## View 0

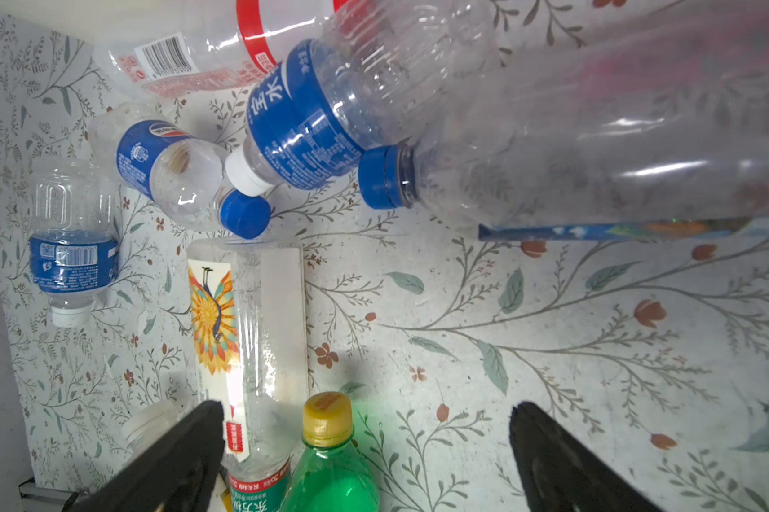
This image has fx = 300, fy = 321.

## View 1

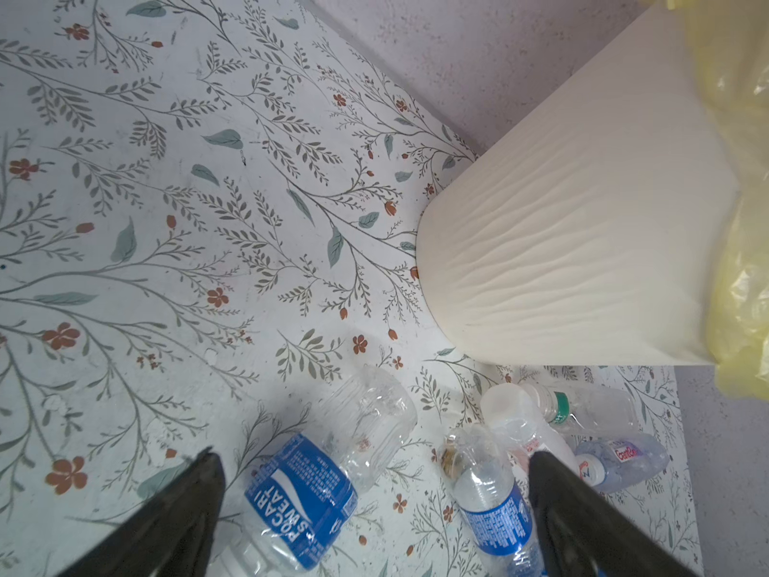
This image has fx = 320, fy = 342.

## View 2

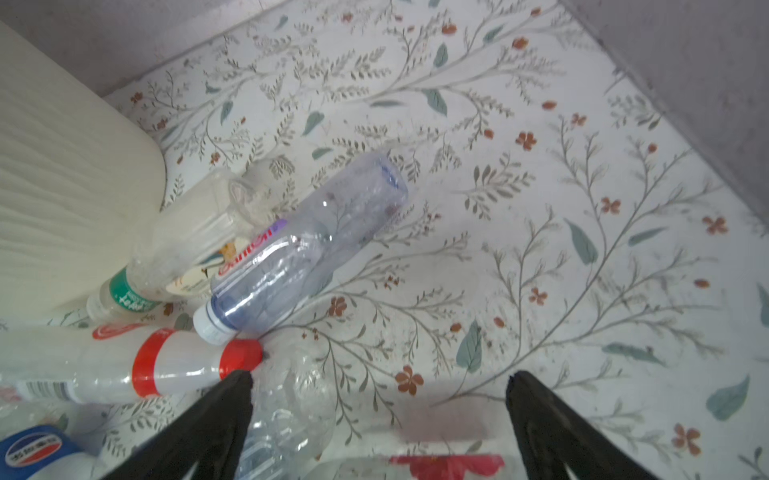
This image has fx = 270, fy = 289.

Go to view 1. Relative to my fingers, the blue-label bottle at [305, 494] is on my left.
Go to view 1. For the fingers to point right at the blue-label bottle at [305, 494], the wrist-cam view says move down.
